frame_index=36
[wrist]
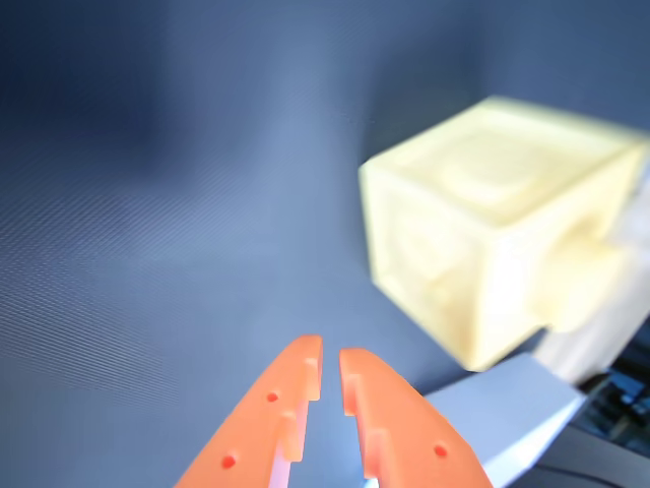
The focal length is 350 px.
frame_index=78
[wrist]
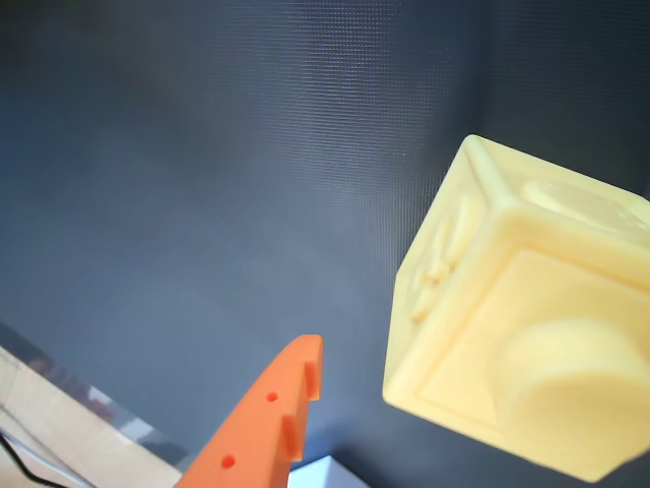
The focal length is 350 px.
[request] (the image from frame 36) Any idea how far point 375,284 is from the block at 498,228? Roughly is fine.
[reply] 12 centimetres
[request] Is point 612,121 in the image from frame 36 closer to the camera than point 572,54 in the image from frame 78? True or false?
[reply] False
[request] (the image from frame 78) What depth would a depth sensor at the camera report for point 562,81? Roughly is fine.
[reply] 15 centimetres
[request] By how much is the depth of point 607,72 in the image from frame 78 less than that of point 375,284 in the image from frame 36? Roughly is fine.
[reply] 9 centimetres
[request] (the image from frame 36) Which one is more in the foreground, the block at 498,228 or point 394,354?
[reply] The block at 498,228
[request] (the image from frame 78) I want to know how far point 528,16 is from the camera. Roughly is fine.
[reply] 15 centimetres
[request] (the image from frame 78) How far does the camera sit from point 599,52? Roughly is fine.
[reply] 15 centimetres
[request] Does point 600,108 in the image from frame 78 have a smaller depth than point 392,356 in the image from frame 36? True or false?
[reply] True
